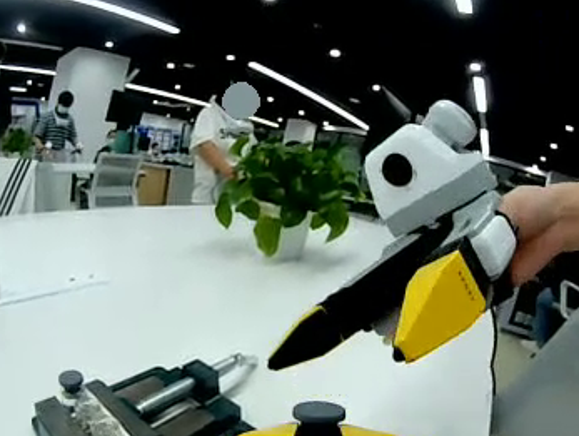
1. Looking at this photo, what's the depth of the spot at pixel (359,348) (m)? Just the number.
0.44
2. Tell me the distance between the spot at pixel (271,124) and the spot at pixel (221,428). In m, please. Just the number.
5.95
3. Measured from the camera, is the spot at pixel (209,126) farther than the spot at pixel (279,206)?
Yep
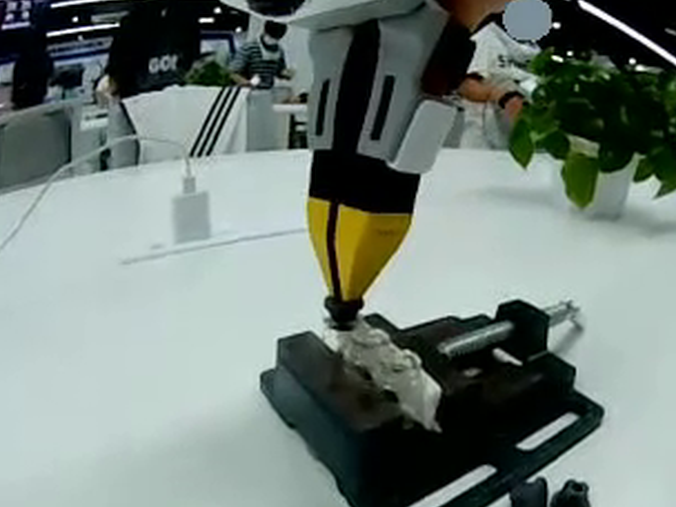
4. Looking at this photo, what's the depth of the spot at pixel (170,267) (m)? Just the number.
0.43
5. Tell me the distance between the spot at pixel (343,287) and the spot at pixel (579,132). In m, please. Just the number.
0.63
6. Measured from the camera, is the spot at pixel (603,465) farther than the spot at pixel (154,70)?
Nope
